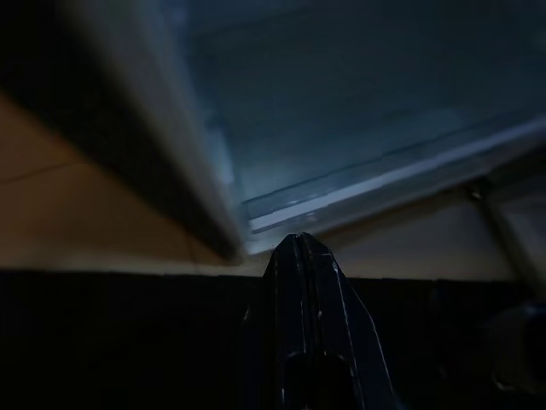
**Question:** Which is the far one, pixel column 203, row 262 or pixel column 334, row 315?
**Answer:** pixel column 203, row 262

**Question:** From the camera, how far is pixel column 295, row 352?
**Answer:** approximately 6.7cm

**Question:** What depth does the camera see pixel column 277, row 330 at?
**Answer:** approximately 7.2cm

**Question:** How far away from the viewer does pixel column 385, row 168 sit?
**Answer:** approximately 38.5cm

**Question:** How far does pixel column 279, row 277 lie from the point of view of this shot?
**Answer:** approximately 8.5cm

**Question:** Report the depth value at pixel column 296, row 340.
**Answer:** approximately 6.9cm

